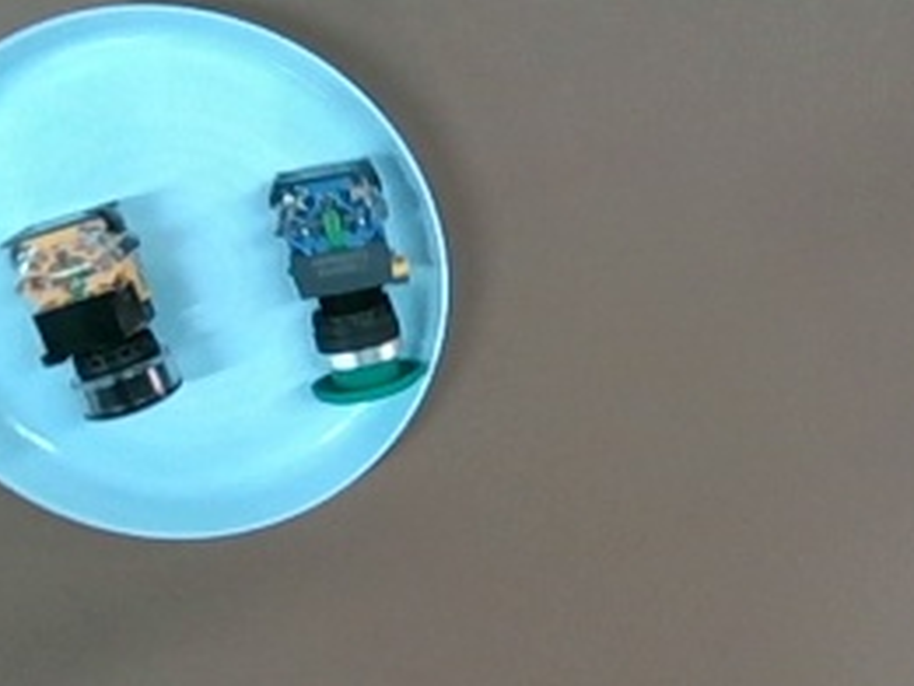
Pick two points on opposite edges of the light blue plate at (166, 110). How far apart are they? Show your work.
Physical size: about 18.3 cm
Edges: (164, 8), (164, 537)
Size in the image = 537 - 8 = 529 px
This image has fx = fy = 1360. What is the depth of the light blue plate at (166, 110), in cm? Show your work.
Distance from the camera = focal length * physical size / size in the image = 1360 * 18.3 / 529 = 47.0 cm
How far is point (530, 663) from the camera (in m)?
0.543
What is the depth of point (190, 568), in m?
0.509
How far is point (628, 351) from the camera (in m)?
0.502
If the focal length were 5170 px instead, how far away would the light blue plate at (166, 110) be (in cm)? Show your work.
Distance from the camera = focal length * physical size / size in the image = 5170 * 18.3 / 529 = 178.8 cm
